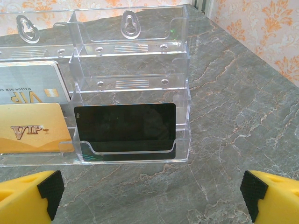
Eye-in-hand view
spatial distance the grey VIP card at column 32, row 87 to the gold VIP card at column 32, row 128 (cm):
4
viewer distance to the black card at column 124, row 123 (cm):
16
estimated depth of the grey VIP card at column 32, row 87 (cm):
16
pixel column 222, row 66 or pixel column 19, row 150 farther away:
pixel column 222, row 66
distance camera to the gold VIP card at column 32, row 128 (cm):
16
